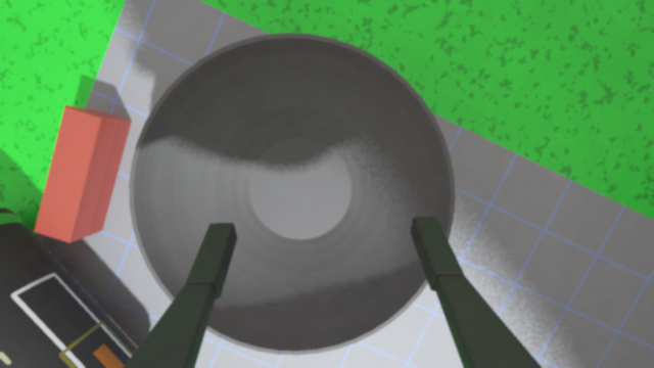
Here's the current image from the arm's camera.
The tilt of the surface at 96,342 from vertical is 7°.
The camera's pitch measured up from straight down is 6°.
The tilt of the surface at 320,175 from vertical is 90°.
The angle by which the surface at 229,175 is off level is 40°.
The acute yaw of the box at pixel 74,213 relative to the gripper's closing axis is 70°.
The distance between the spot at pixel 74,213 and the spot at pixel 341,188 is 6 in.
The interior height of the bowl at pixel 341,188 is 2 in.
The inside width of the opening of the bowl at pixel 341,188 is 6 in.
